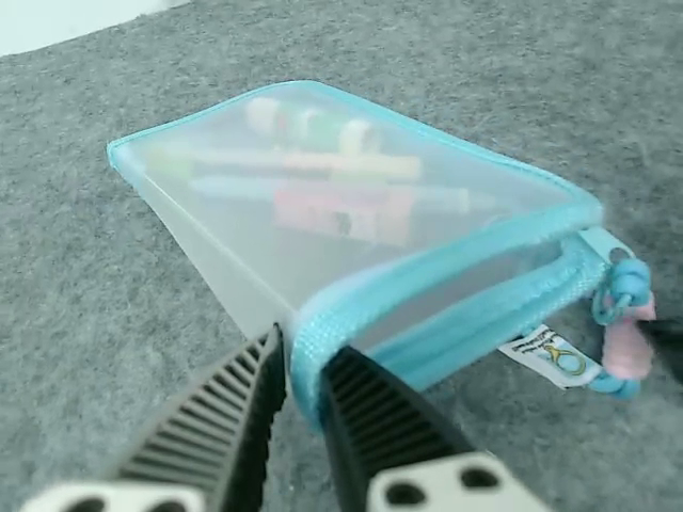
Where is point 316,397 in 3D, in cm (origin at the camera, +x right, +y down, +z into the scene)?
(-0.5, 3.1, 10.8)

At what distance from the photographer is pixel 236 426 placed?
3.51 inches

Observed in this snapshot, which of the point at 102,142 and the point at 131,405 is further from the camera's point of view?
the point at 102,142

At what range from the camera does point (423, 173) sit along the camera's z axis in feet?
0.71

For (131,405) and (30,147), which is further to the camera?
(30,147)

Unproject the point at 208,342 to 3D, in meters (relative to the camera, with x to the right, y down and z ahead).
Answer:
(-0.057, 0.037, 0.209)

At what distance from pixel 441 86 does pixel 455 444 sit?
21.6 cm

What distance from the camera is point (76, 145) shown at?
0.894 ft

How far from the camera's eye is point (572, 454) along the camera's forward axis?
172 mm

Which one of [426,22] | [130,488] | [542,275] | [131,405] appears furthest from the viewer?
[426,22]

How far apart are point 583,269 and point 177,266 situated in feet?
0.57

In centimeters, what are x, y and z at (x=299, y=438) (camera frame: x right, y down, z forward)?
(-1.5, 6.8, 18.2)

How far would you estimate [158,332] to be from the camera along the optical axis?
0.21 metres

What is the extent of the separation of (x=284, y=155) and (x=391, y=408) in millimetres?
166

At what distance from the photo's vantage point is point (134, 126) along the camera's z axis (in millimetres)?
276

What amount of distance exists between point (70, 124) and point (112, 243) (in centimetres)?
9.2

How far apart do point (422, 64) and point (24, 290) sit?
0.764ft

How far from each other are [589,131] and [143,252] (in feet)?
0.73

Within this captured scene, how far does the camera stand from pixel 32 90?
299 millimetres

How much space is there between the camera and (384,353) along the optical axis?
5.02 inches

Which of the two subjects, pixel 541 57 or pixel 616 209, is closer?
pixel 616 209

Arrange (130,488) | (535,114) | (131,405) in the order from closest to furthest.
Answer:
1. (130,488)
2. (131,405)
3. (535,114)

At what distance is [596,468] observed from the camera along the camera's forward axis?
0.17 metres
